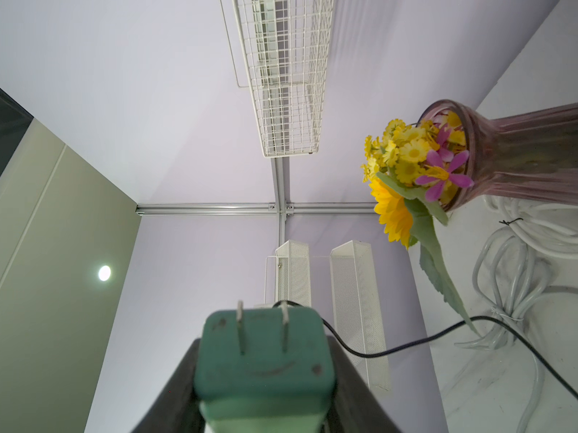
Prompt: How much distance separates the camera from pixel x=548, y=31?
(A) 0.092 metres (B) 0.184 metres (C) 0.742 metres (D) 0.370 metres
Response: D

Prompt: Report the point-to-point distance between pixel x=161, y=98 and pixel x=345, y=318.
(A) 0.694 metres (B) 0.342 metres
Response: A

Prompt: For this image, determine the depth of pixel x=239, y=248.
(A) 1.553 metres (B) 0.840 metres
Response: B

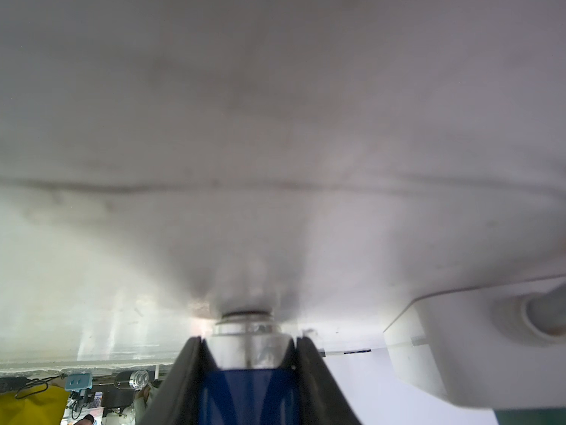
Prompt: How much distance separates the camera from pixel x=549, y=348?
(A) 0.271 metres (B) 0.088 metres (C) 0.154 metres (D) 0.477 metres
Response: B

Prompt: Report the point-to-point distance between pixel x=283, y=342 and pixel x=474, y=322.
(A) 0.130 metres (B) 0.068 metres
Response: B

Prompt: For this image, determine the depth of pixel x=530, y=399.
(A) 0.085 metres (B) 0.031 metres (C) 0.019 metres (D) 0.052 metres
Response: A

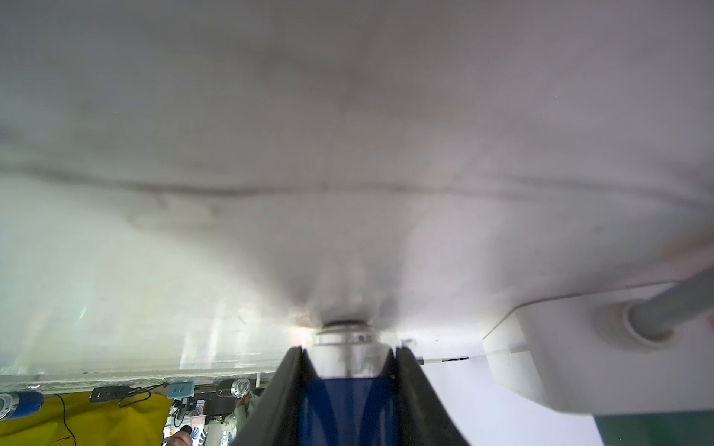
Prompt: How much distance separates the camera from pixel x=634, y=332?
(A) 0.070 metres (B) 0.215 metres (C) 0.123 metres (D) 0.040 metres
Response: A

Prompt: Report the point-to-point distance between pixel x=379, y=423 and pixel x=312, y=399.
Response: 0.018 metres

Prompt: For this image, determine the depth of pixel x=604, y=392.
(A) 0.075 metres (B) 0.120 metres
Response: A

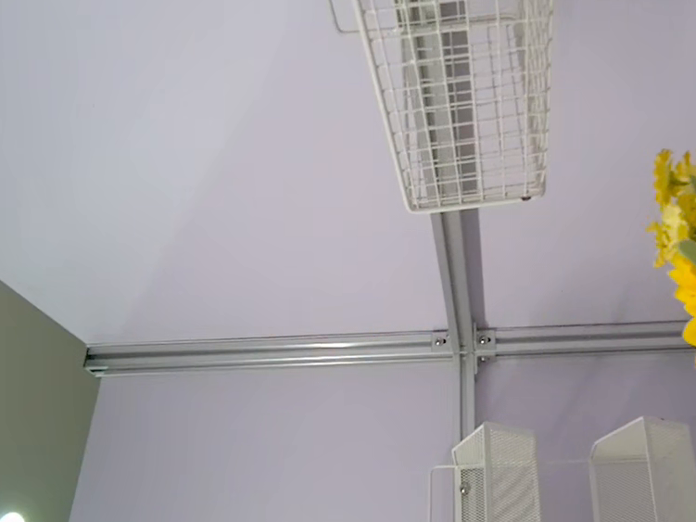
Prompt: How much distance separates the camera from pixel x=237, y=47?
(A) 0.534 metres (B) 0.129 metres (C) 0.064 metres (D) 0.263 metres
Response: A

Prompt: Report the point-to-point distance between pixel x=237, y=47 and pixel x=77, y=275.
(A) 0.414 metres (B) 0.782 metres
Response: A

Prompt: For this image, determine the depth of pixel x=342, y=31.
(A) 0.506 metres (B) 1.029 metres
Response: A

